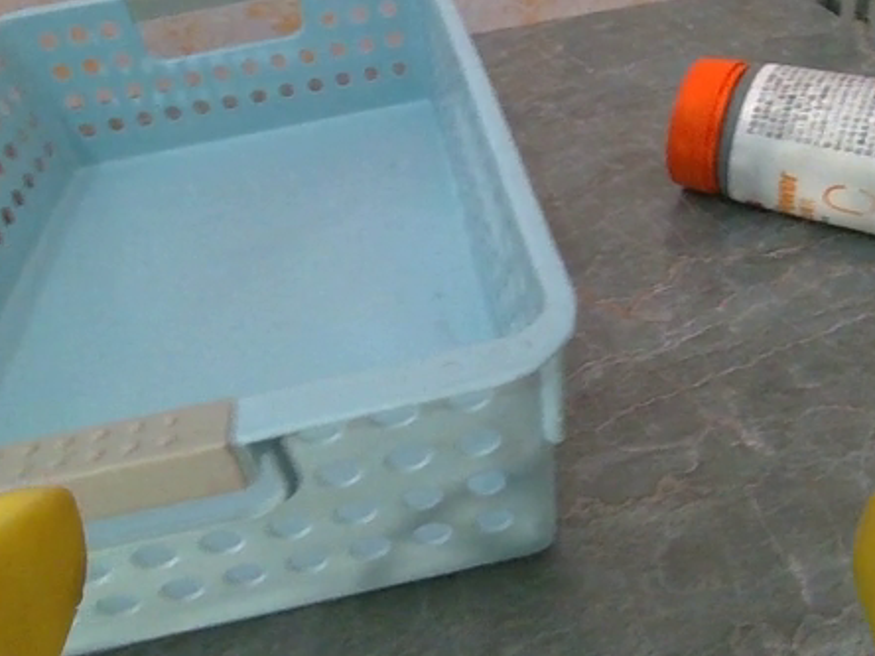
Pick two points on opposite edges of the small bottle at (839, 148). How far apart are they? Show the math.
True size: about 5.2 cm
Edge pixels: (823, 221), (856, 75)
Size in the image = sqrt((856 - 823)^2 + (221 - 75)^2) = 150 px
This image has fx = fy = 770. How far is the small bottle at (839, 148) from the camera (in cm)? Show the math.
Depth = focal length * true size / size in the image = 770 * 5.2 / 150 = 26.7 cm
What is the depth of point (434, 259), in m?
0.297
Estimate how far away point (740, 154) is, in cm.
27.6
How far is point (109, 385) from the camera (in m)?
0.266
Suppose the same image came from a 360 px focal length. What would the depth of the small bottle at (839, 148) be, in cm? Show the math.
Depth = focal length * true size / size in the image = 360 * 5.2 / 150 = 12.5 cm
